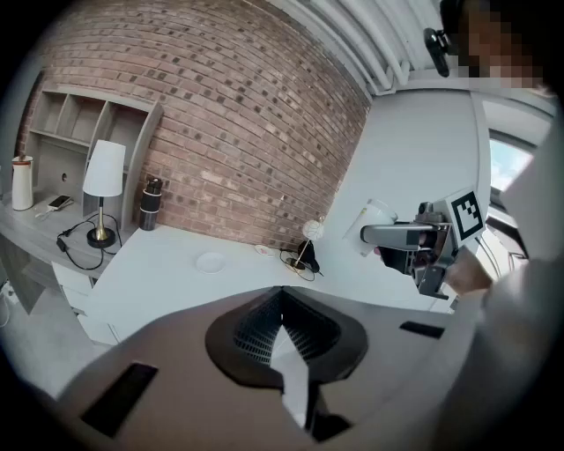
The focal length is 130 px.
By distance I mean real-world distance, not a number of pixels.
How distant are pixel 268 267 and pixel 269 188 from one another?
0.50 metres

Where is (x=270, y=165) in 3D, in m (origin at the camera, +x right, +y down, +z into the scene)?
(-0.068, -0.372, 0.805)

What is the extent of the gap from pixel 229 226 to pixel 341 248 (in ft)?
2.94

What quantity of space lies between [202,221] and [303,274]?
2.381 feet

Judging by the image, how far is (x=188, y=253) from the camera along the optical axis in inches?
21.11

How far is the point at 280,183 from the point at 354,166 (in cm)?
79.7

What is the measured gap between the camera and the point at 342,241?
3.507 feet

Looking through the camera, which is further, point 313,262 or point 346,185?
point 346,185

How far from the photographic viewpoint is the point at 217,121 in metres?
0.56

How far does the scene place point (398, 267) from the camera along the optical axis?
19.0cm

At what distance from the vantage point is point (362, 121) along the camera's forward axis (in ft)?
3.46

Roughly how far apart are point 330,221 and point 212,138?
1.12 meters

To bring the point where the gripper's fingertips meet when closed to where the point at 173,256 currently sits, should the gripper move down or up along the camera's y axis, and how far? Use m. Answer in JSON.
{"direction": "down", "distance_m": 0.087}

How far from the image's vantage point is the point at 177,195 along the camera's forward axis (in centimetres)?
60.8

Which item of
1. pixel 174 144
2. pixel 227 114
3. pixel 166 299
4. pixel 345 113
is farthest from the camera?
pixel 345 113

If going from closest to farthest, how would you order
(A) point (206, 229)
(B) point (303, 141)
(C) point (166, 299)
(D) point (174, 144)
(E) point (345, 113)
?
(C) point (166, 299), (D) point (174, 144), (A) point (206, 229), (B) point (303, 141), (E) point (345, 113)

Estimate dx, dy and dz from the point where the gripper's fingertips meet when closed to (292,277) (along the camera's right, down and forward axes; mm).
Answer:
(61, 274, 668)

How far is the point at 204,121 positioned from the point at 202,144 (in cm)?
12.4

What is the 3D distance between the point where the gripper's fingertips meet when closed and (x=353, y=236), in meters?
0.14

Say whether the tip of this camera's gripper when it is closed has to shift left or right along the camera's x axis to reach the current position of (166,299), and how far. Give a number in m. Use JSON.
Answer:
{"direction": "left", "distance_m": 0.348}

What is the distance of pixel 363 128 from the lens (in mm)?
1090

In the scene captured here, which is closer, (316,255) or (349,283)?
(349,283)

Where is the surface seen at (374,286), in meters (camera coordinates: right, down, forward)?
(0.662, 0.451, 0.781)

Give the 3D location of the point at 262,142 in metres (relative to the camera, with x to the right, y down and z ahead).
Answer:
(-0.112, -0.489, 0.724)

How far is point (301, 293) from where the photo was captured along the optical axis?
9.5 centimetres

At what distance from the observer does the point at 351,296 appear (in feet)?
2.89

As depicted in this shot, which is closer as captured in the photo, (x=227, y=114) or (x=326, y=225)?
(x=227, y=114)
